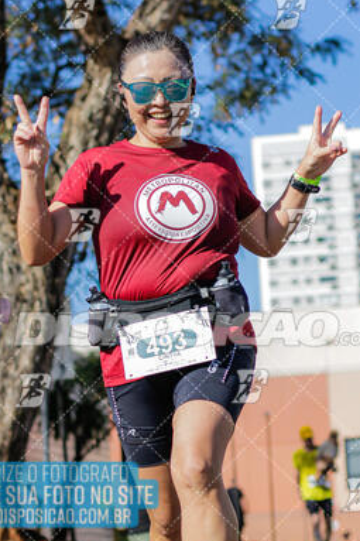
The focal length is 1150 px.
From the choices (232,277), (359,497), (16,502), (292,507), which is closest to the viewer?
(232,277)

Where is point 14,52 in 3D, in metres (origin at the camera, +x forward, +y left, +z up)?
(12.73, 1.83, 2.41)

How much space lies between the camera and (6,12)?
41.1ft

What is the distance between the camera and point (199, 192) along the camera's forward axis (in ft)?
10.9

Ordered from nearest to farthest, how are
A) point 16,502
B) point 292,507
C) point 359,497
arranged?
1. point 16,502
2. point 359,497
3. point 292,507

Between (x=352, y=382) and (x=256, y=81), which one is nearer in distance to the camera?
(x=256, y=81)

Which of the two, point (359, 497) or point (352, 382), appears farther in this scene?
point (352, 382)

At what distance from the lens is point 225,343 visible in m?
3.26

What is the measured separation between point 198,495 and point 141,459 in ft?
1.25

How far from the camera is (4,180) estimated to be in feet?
35.2

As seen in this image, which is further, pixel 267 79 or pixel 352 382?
pixel 352 382

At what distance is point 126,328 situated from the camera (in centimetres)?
331

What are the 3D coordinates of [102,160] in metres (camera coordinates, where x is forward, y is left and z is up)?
(3.45, 0.23, 0.33)

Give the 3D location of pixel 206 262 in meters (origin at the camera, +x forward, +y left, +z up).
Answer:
(3.29, -0.08, 0.02)

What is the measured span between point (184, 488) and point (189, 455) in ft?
0.30

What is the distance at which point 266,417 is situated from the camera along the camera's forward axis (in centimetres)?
4116

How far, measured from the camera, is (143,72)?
344 cm

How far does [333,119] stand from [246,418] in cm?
3928

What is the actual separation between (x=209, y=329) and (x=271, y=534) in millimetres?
39665

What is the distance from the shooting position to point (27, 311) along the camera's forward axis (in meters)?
10.4

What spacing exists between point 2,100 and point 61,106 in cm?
248

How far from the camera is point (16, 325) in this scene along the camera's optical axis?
34.1 feet

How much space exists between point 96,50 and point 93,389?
21.1 feet
